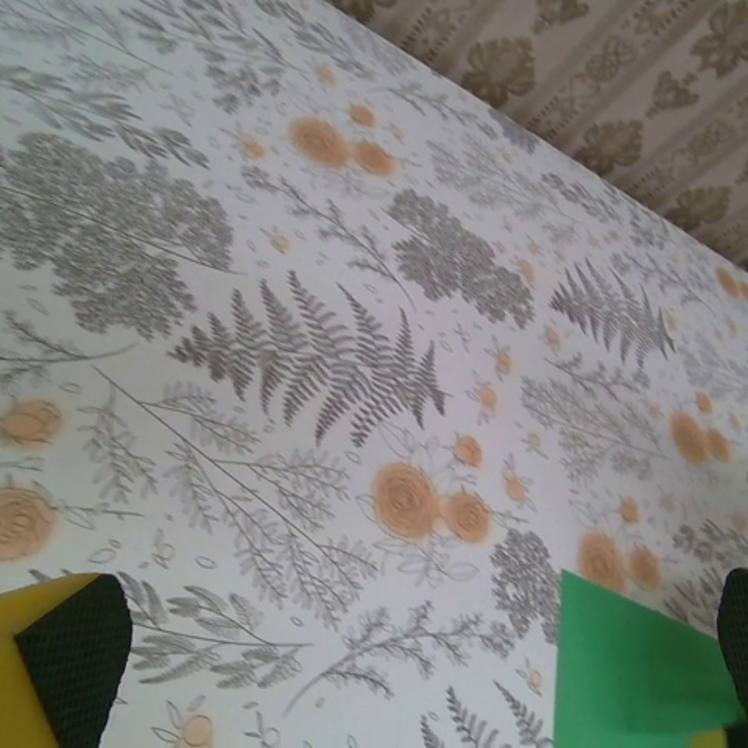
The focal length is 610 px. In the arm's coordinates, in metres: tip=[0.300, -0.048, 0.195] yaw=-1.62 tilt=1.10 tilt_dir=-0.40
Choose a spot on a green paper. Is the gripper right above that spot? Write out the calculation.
Green paper: at (642, 678)
Where the gripper would land: (152, 681)
Offset right in the picture ≈ 0.279 m
Offset up in the picture ≈ 0.009 m
Picture right, in the arm's axes = (cos(yaw), sin(yaw)) = (cos(-1.62), sin(-1.62)) = (-0.049, -0.999)
Picture up, in the arm's axes = (-sin(yaw), cos(yaw)) = (0.999, -0.049)
Move = offset right × picture right + offset up × picture up = 0.279 × (-0.049, -0.999) + 0.009 × (0.999, -0.049) = (-0.005, -0.279) m
New position = tip + move = (0.300, -0.048) + (-0.005, -0.279) = (0.295, -0.327) m
Length of the move = √((-0.005)² + (-0.279)²) = 0.279 m
Lined up (within 0.02 m)? 0.279 ≥ 0.02, so no
